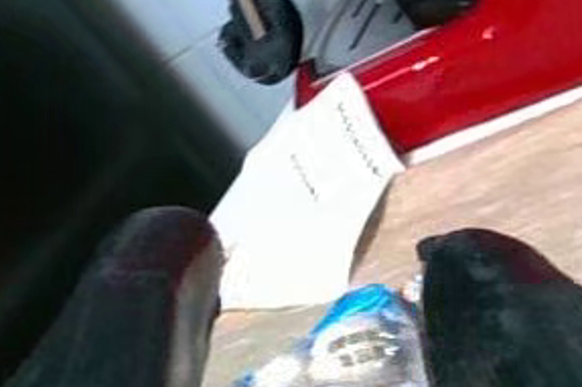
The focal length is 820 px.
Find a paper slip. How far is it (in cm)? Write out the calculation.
Position in the image: (297, 207)
Opposite edges: (252, 309), (357, 84)
Apparent size = √((357 − 252)² + (309 − 84)²) = 248 px
Real size ≈ 10.7 cm
Depth = focal length × real size ÷ apparent size = 820 × 10.7 ÷ 248 = 35.4 cm
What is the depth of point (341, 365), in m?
0.23
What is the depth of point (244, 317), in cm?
34.3
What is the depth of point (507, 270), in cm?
8.3
